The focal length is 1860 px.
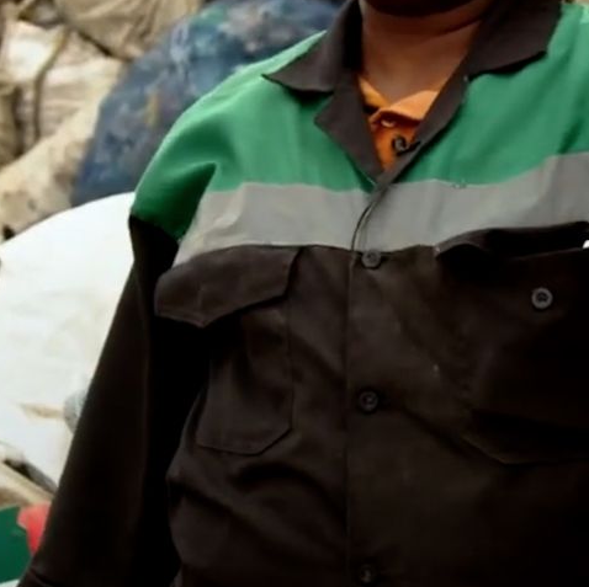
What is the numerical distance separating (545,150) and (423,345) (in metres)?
0.15

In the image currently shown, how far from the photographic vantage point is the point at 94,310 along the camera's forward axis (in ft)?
9.49

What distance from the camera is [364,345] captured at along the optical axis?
47.0 inches

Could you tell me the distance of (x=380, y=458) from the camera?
1183mm

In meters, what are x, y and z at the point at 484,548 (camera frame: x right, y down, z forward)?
(0.12, 0.16, 1.16)

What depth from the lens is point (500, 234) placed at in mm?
1166

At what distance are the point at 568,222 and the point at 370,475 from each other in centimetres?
20

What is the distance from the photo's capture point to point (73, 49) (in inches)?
171

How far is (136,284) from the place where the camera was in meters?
1.44

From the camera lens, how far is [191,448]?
132cm

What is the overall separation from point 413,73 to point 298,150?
102 mm

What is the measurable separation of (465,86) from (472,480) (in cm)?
27

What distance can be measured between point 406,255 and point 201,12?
258 centimetres

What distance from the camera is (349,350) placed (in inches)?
47.3

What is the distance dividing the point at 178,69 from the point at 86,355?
0.95 meters

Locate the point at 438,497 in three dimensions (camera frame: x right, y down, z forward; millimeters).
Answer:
(90, 128, 1169)

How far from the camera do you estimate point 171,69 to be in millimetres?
3646

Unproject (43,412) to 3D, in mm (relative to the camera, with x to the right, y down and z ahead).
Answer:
(-363, 173, 2730)
